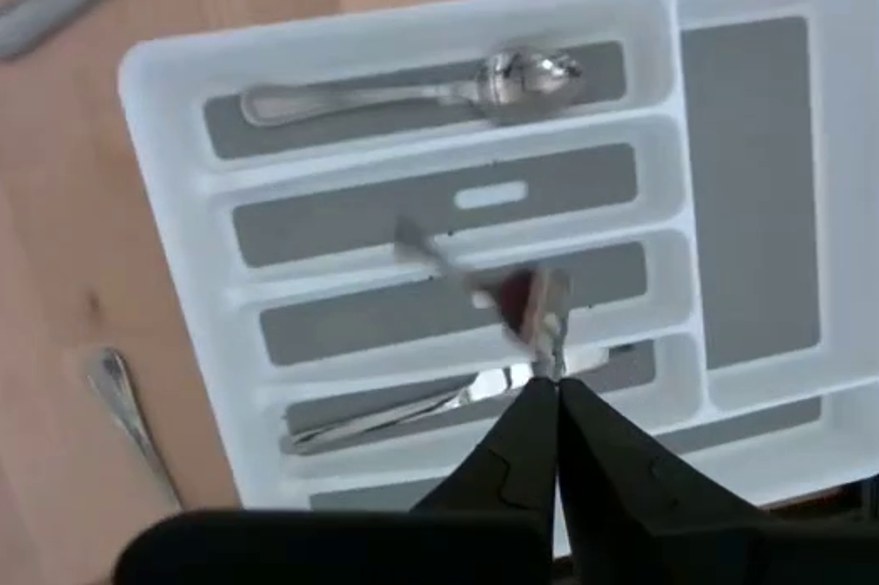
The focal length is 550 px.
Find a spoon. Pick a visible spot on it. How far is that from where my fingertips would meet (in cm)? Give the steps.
Where the fingertips would meet: at (558, 397), depth ≈ 10.9 cm
Spoon: at (525, 84), depth ≈ 29.0 cm
Forward = object depth − fingertip depth = 29.0 − 10.9 = 18.1 cm
Right of the fingertips ≈ 0.0 cm
Down from the fingertips ≈ -13.6 cm
Straight-line distance = √(forward² + right² + down²) = √(18.1² + 0.0² + (-13.6)²) = 22.6 cm
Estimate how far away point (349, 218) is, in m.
0.307
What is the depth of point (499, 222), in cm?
31.9
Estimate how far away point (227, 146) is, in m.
0.289
